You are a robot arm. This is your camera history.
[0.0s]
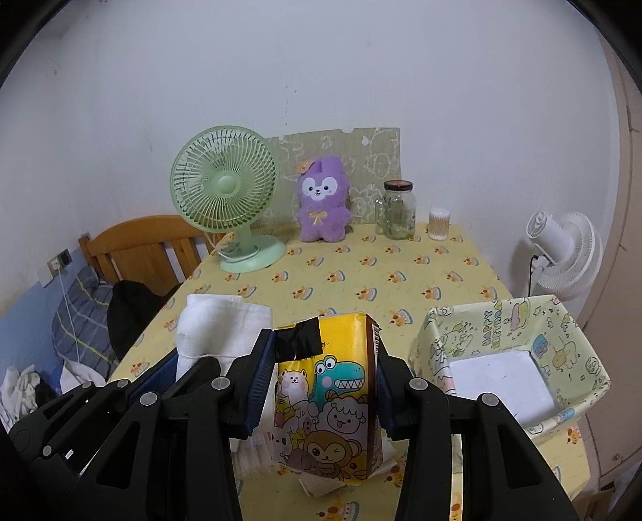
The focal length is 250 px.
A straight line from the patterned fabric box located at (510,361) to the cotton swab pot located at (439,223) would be 40.0 cm long.
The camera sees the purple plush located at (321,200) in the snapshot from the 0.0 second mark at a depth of 58.8 cm.
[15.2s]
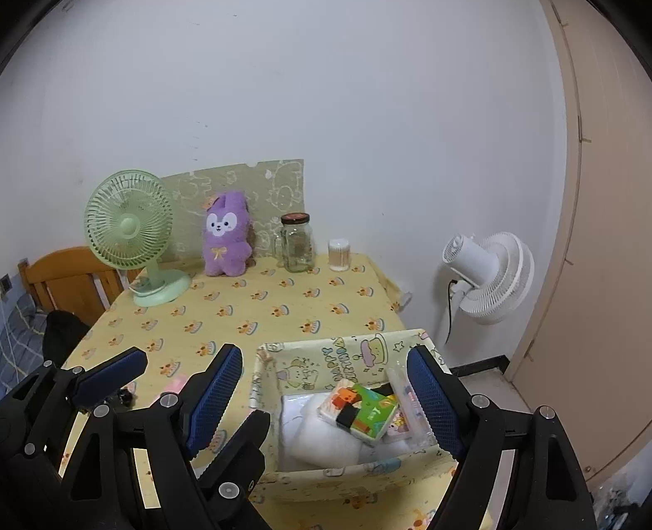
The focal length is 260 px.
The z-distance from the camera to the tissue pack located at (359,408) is 23.3 cm.
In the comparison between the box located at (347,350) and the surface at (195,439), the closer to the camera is the surface at (195,439).
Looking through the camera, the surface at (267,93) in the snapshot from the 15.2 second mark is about 56.4 cm away.
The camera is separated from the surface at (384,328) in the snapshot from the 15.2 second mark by 44.4 cm.
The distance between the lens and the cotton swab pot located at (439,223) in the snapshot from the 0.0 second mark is 55.5 cm.
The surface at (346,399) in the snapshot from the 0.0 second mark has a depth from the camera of 8.7 cm.
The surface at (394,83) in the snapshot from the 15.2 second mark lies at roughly 57.4 cm from the camera.
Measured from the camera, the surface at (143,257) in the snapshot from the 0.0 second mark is 84.8 cm away.
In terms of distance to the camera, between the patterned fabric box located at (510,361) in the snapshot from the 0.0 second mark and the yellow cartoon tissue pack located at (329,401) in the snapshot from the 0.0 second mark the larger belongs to the patterned fabric box.
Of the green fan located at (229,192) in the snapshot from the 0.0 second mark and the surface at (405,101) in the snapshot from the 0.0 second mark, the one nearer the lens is the green fan located at (229,192) in the snapshot from the 0.0 second mark.
